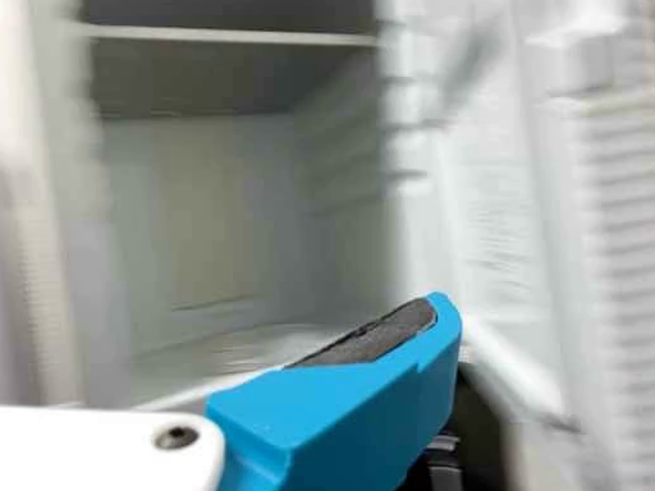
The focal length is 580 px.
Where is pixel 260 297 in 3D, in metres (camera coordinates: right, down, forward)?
(-0.078, 0.060, 0.678)

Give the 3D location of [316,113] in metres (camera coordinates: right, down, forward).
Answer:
(-0.012, -0.143, 0.624)

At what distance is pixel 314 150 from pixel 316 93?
0.069m

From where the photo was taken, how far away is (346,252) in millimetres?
632

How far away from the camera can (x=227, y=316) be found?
0.668 meters

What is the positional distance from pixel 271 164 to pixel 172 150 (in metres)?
0.112

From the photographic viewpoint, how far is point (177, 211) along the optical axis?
652mm

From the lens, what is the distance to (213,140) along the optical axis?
663mm

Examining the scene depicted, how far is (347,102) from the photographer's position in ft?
1.824

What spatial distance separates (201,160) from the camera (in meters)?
0.660

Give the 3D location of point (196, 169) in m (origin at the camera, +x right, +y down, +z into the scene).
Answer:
(-0.148, -0.086, 0.659)

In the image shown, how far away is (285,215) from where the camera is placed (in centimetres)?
68.6

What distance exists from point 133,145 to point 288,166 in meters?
0.170

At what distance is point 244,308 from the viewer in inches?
26.52

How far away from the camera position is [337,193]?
2.034ft

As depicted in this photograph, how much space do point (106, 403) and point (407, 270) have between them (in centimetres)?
25.7
